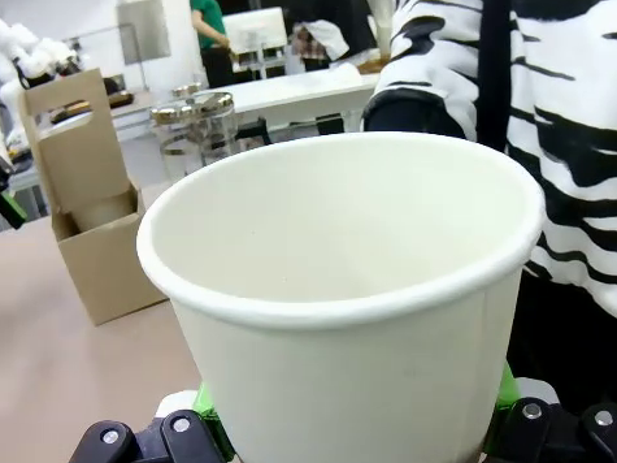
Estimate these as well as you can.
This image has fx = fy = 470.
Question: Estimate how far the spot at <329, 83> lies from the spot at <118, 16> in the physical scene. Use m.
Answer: ~5.245 metres

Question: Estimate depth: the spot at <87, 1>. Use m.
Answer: ~5.300 metres

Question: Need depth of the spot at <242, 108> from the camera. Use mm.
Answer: ~1470 millimetres

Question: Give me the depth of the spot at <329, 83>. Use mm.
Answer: ~1630 millimetres

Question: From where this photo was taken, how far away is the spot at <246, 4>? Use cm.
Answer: ~617.3 centimetres

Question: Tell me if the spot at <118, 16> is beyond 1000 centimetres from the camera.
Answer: no

